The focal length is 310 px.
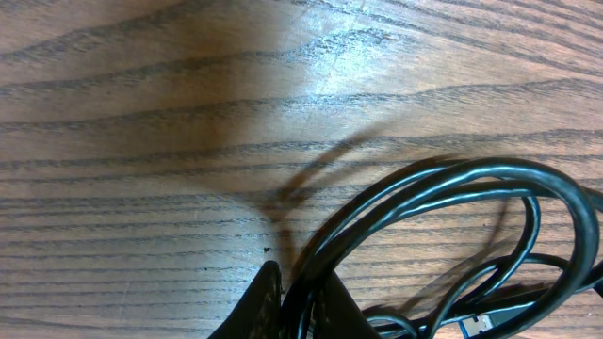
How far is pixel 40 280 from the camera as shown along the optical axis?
0.352 ft

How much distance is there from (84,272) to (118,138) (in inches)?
2.07

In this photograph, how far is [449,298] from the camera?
13.5 centimetres

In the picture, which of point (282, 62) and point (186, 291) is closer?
point (282, 62)

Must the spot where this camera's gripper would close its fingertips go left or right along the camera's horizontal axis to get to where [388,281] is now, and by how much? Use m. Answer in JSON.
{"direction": "right", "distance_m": 0.038}

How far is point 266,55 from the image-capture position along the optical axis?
94 mm

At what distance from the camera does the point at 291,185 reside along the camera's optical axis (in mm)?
109

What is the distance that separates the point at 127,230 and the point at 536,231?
0.160 metres

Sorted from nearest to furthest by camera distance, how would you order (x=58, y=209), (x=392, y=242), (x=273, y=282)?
(x=273, y=282) < (x=58, y=209) < (x=392, y=242)

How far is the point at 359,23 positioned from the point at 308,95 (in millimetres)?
27

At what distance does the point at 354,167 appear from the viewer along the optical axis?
0.362ft

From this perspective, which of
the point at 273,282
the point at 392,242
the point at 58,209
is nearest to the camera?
the point at 273,282

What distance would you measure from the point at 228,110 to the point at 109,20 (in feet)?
0.133

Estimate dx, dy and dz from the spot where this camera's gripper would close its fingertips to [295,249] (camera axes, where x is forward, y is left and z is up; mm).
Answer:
(23, 2, 3)

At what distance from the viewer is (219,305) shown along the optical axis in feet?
0.399

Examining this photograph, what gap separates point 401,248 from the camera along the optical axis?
125 millimetres

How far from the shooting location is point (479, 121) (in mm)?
112

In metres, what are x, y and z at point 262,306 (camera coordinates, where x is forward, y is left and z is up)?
(0.065, 0.009, -0.029)

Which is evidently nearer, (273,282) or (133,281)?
(273,282)

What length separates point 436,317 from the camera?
5.36 inches

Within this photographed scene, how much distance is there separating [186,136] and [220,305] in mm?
69

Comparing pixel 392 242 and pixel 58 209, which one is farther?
pixel 392 242

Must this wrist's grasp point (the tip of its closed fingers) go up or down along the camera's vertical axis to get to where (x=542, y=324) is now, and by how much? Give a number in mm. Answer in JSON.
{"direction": "down", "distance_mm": 45}

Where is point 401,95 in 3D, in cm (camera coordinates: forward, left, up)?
(10.4, -3.4, 2.5)

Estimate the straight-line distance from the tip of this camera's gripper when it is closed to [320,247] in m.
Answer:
0.025

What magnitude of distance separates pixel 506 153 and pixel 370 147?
5.5 cm

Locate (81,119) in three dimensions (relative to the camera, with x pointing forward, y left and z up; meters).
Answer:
(0.092, 0.067, 0.016)
